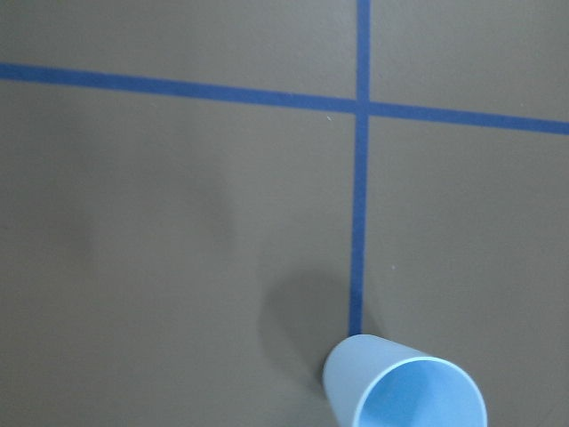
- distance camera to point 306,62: 284 millimeters
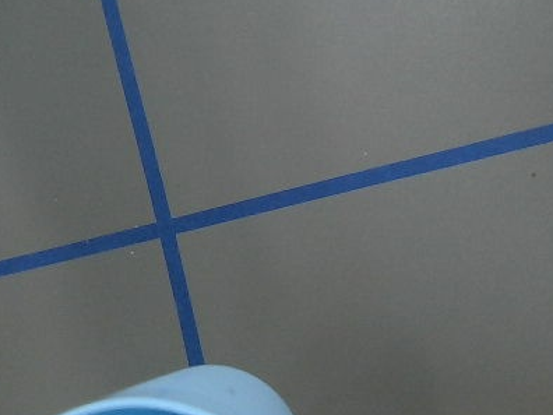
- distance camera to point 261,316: 390 millimeters
